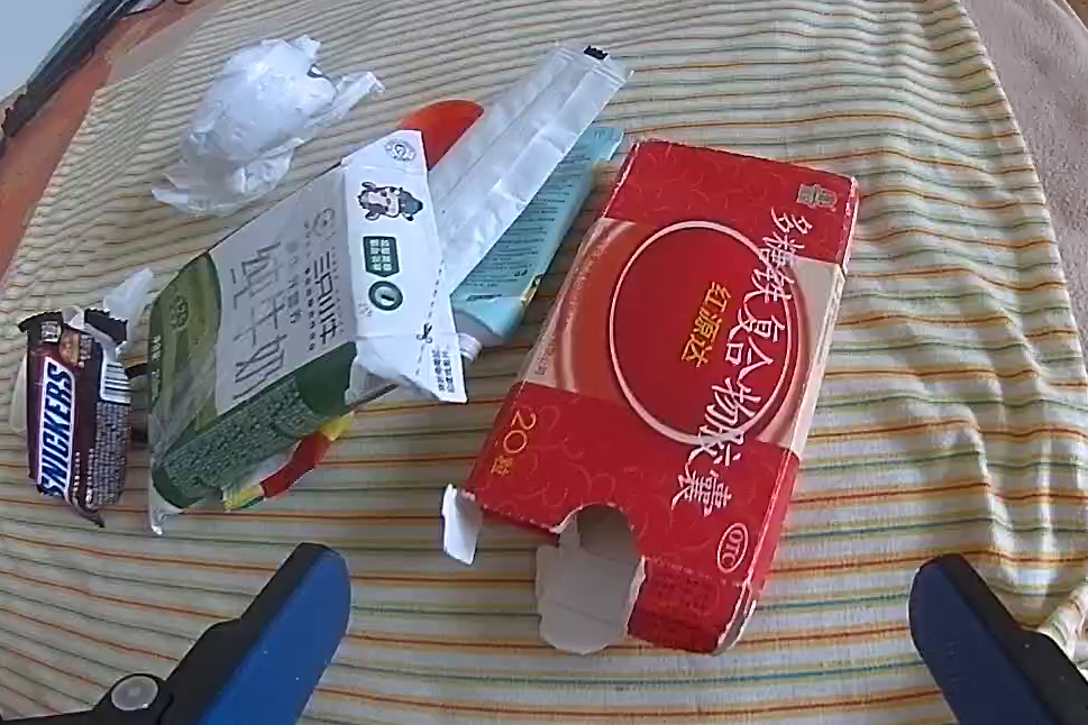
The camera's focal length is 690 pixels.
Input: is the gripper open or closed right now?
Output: it's open, with its two jaws spread wide apart.
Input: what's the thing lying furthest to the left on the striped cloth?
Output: a snickers wrapper
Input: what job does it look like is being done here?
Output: it looks like picking up or sorting used packaging and other rubbish.
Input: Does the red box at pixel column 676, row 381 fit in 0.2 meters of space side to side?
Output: yes
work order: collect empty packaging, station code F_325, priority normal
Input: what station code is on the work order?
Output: the station code is F_325.
